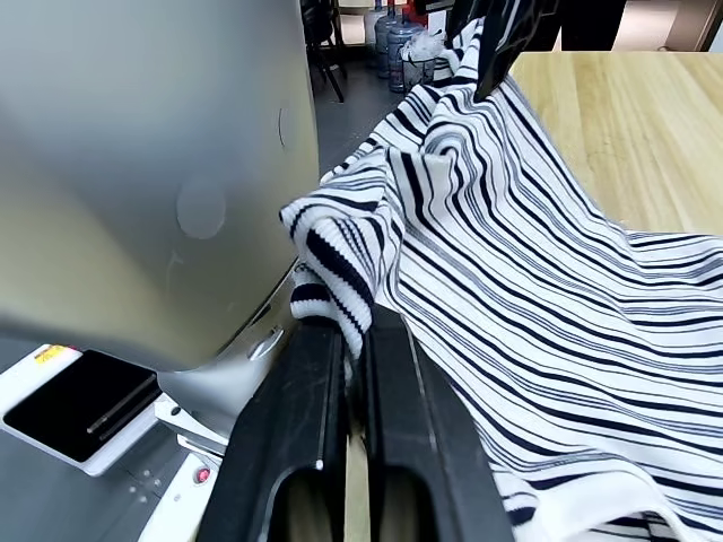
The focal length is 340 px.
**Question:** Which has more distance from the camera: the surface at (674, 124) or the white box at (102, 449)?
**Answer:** the white box at (102, 449)

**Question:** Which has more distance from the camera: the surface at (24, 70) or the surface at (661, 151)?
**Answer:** the surface at (661, 151)

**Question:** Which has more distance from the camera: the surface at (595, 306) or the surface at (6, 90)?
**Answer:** the surface at (595, 306)

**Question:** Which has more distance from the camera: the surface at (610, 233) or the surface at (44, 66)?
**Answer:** the surface at (610, 233)

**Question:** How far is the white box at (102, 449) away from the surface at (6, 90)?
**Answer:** approximately 1.06 m

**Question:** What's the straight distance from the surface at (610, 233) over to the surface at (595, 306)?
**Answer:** approximately 0.08 m

